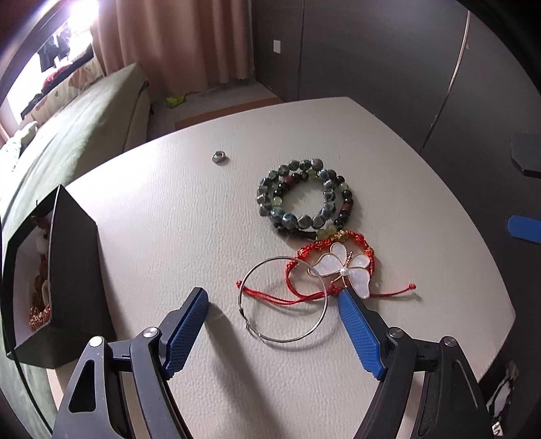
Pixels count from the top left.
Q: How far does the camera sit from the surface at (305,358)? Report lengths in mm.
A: about 100 mm
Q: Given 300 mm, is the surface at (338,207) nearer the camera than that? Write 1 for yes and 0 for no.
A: 1
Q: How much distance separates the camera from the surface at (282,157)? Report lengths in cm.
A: about 17.8 cm
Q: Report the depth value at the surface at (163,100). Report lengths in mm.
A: about 1143 mm
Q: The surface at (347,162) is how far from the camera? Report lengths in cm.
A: about 17.4 cm
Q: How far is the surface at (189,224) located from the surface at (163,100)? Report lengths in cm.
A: about 158.4 cm
